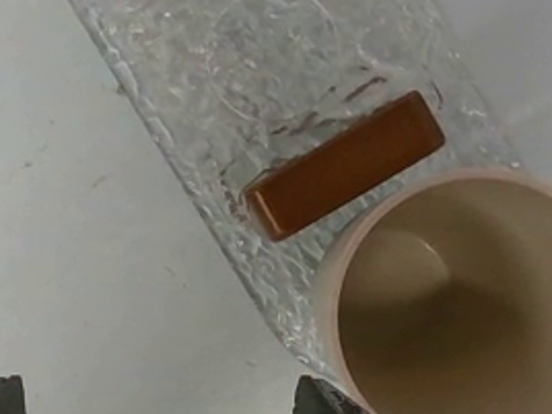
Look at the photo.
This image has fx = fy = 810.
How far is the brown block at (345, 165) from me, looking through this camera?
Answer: 24.5 cm
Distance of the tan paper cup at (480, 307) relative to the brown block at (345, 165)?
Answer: 8.7 cm
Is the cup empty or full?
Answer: It looks empty.
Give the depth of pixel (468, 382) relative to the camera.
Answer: 26.6 cm
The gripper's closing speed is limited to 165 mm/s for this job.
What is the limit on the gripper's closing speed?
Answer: 165 mm/s
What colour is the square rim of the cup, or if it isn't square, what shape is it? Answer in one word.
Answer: Round
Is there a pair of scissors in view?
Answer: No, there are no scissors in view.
